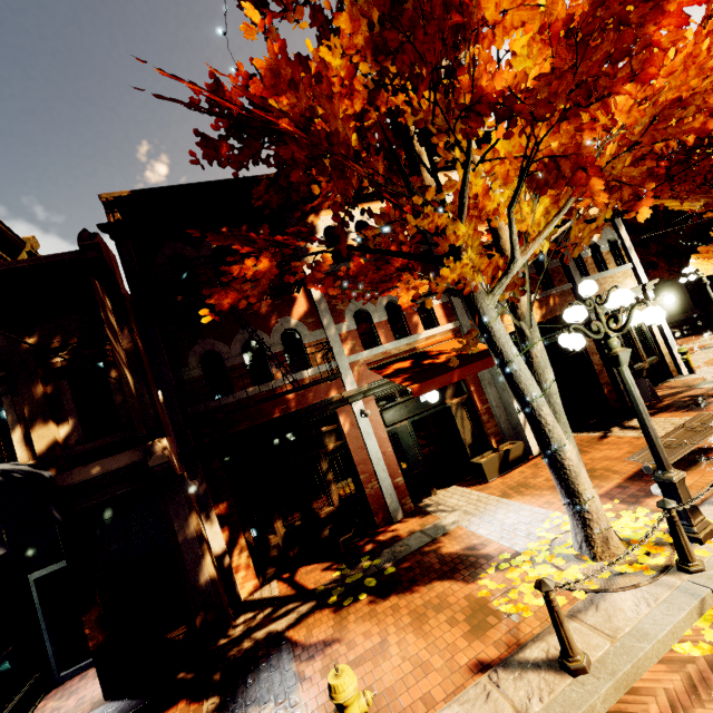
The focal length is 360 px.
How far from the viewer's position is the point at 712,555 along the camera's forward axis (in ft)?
14.2

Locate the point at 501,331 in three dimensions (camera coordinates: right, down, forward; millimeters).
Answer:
(2053, -354, 5035)

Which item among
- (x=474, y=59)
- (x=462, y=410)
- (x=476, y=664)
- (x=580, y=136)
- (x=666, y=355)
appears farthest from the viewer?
(x=666, y=355)

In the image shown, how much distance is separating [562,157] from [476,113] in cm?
98

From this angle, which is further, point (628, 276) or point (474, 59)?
point (628, 276)

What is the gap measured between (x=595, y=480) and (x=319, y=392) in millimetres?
6259

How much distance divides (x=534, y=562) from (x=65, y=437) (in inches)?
323

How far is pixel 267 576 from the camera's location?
8.02 metres

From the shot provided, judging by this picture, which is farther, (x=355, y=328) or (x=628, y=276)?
(x=628, y=276)

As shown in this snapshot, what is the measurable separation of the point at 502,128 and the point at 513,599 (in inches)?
229

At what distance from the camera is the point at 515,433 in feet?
33.7

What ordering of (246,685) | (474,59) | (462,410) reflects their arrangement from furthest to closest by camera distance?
1. (462,410)
2. (246,685)
3. (474,59)

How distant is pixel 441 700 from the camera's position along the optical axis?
379 centimetres

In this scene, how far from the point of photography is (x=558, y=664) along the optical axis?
368 centimetres

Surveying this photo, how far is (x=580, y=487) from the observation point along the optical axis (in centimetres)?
504

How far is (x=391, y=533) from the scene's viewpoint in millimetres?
8227

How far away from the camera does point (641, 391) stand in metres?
10.7

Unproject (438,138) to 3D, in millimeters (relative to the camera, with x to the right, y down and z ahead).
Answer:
(925, -2460, 4027)

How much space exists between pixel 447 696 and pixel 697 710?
2.17 m

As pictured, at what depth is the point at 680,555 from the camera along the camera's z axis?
4266mm

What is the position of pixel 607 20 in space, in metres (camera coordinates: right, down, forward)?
(2.07, -2.77, 2.94)

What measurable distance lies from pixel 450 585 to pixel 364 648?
5.21 ft

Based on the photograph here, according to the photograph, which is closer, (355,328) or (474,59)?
(474,59)
